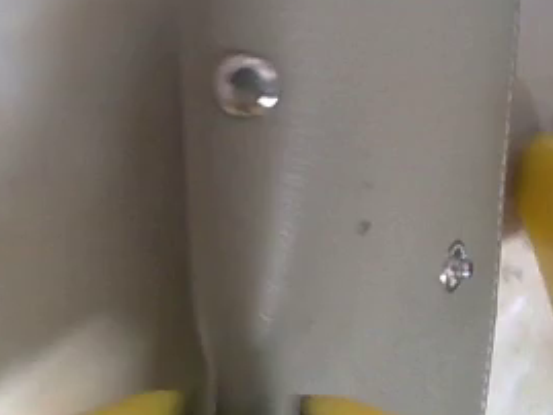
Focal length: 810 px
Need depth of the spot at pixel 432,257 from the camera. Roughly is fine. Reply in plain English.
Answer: The depth of the spot at pixel 432,257 is 13 cm.
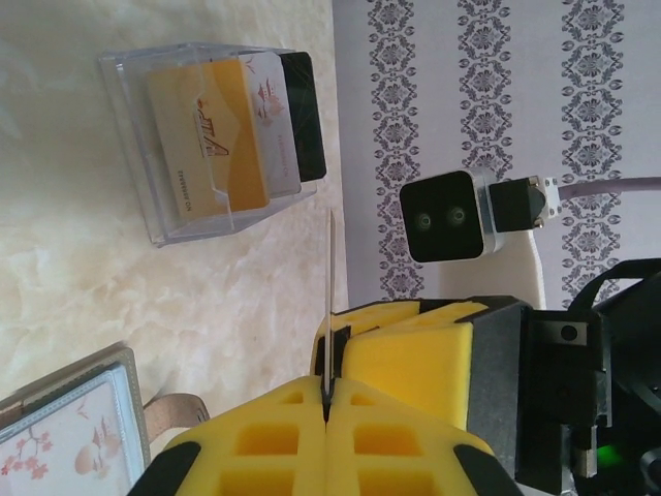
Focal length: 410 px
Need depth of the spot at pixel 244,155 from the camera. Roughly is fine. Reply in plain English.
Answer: The depth of the spot at pixel 244,155 is 24 cm.
